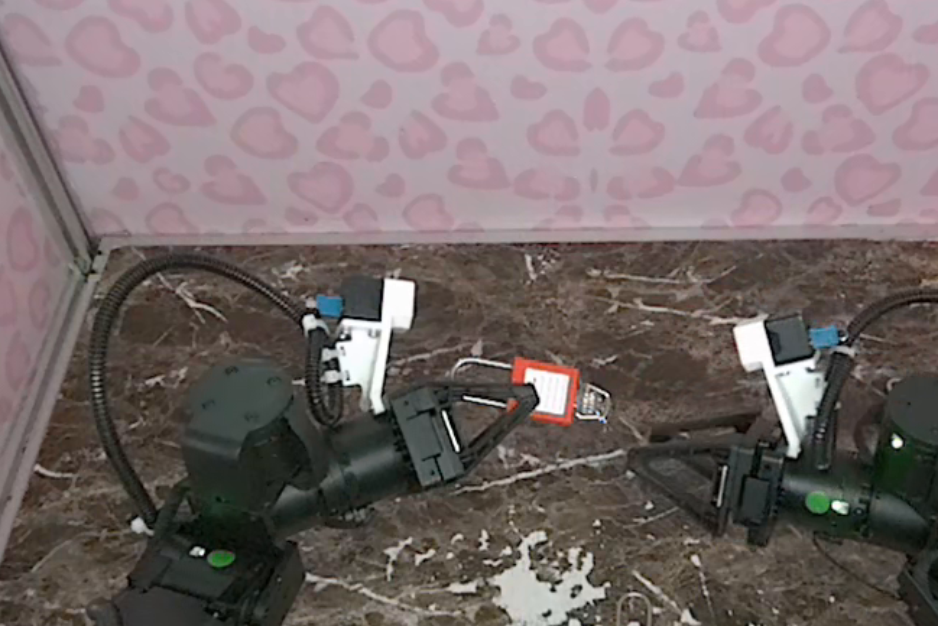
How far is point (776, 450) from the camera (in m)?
0.683
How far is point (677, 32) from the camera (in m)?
1.074
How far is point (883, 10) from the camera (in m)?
1.057
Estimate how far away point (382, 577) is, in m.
0.964
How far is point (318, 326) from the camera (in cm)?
68.5
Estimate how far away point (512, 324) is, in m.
1.158
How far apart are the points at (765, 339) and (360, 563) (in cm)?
46.5
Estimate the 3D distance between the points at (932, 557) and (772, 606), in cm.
31.5
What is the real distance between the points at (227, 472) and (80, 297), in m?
0.745
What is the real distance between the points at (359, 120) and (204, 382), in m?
0.589
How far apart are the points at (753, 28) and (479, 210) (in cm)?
36.7
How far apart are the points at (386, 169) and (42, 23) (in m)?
0.366
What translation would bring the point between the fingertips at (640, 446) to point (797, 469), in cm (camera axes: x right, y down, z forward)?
9.5, 0.9, -5.8
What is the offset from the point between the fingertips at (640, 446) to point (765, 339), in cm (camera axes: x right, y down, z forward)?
7.5, -7.5, -5.8
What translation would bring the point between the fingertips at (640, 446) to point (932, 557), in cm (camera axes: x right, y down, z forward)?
16.7, 5.6, -10.2
